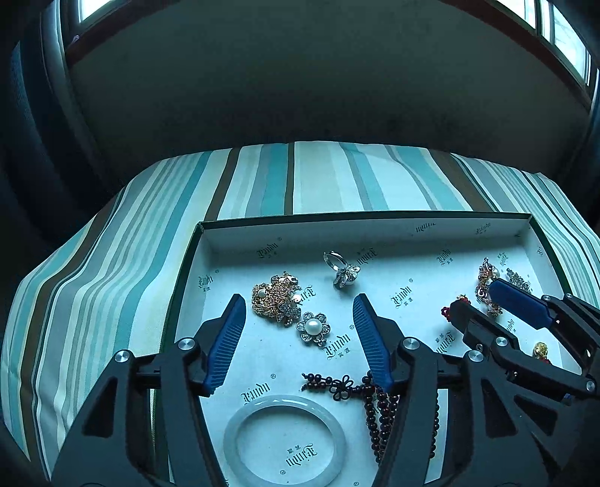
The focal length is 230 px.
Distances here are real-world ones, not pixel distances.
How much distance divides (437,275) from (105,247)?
372 millimetres

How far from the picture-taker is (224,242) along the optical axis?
0.558 ft

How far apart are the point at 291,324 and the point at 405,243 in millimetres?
110

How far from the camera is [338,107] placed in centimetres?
47.8

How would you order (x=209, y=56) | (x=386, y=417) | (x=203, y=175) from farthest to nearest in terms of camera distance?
(x=209, y=56), (x=203, y=175), (x=386, y=417)

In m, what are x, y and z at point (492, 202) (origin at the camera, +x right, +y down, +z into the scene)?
(0.276, -0.059, 0.240)

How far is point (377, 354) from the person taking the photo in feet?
0.254

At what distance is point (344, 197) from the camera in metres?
0.223

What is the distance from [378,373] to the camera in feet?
0.241

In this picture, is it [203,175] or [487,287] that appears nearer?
[487,287]

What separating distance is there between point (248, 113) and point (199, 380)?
0.559 metres

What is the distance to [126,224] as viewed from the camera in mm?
242

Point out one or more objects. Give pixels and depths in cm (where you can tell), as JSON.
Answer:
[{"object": "silver ring", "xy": [341, 265]}, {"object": "white bangle", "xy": [283, 438]}, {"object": "striped cloth", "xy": [113, 270], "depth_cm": 19.3}, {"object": "pearl flower brooch", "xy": [313, 329], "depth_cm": 13.7}, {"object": "gold brooch", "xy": [278, 300], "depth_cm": 14.8}, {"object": "shallow box tray", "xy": [368, 216], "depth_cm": 16.0}]

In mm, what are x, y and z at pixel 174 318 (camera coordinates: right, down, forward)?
(-76, 45, 119)

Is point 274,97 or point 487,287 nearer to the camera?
point 487,287

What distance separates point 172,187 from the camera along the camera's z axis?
281 mm

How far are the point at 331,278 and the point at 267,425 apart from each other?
0.363ft

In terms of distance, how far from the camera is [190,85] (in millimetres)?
405
